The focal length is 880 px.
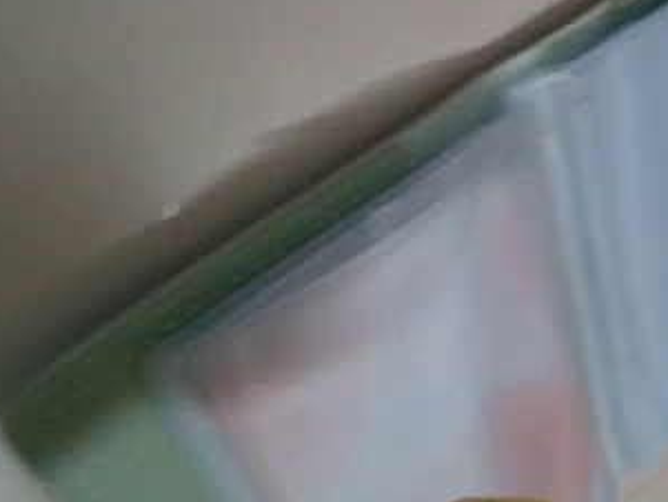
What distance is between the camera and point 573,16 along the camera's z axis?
0.133 metres

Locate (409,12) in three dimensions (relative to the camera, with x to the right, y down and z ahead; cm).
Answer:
(1.0, -3.2, 11.7)

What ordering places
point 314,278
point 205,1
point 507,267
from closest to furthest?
1. point 205,1
2. point 314,278
3. point 507,267

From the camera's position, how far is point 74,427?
0.114m

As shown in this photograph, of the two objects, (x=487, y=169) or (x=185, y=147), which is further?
(x=487, y=169)

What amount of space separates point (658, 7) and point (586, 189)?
33 millimetres

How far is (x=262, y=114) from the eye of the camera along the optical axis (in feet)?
0.365

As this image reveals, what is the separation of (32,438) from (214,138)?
1.64 inches

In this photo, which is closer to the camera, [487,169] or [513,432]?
[487,169]

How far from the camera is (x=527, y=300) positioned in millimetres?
151

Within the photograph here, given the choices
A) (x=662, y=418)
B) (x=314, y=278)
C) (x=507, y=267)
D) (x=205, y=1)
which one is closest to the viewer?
(x=205, y=1)

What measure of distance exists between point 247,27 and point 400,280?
4.7 centimetres

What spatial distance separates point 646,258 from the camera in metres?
0.166

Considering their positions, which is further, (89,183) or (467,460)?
(467,460)

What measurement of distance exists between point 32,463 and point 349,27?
0.066m

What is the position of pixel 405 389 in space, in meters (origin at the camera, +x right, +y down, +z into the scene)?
(0.012, 0.022, 0.143)

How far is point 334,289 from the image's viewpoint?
0.128 metres

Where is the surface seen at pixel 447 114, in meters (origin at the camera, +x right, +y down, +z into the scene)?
(0.017, -0.020, 0.126)

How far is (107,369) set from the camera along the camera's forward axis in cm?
11.3

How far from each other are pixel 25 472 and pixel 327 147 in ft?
0.177

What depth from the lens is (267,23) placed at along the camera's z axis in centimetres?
10.7

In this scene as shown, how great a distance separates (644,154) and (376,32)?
0.212 feet

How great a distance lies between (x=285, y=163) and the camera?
116 millimetres
